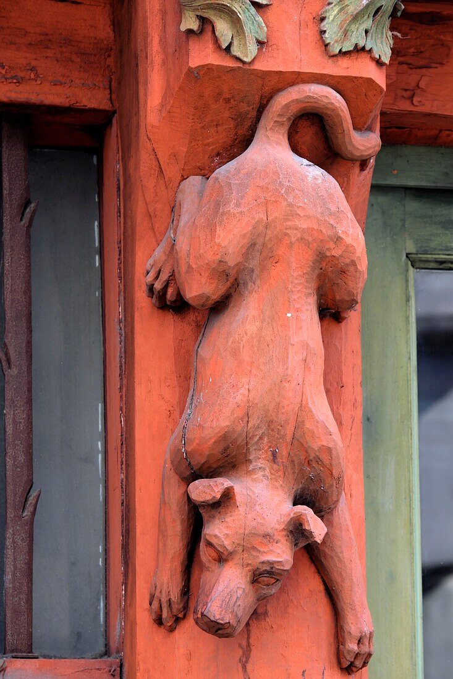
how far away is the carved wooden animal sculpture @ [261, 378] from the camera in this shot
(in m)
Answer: About 1.83 m.
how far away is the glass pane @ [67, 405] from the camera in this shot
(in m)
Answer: About 2.14 m.
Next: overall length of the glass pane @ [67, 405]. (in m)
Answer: About 0.66 m.
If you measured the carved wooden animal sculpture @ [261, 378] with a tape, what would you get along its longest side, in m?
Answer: About 0.61 m.
